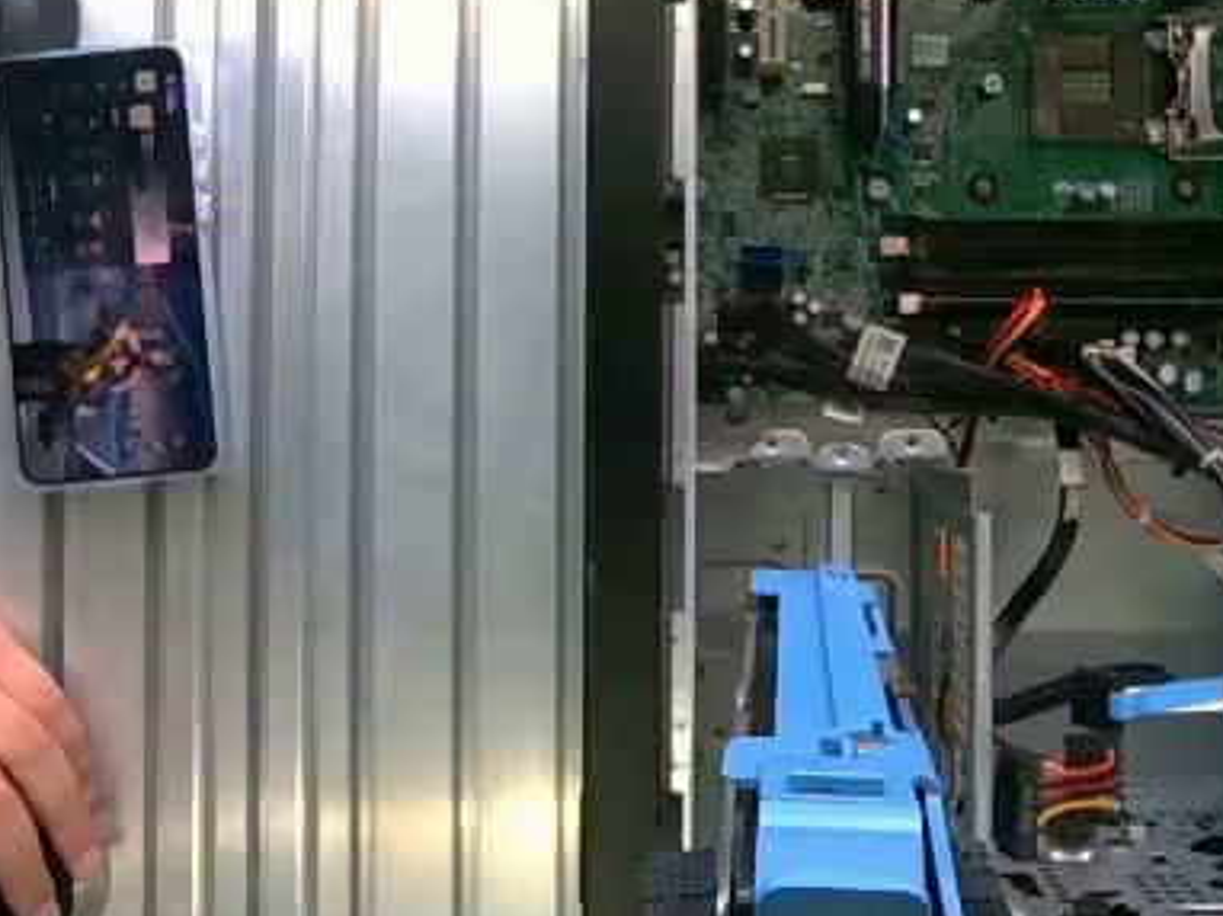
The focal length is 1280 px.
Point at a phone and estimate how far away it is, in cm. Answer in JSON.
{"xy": [110, 264], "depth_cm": 47.5}
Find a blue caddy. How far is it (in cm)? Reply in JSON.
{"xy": [837, 840], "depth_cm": 12.4}
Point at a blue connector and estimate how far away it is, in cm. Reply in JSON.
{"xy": [1173, 699], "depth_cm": 30.5}
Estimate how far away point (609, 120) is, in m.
0.311
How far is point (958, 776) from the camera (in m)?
0.345
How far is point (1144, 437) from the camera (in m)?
0.410
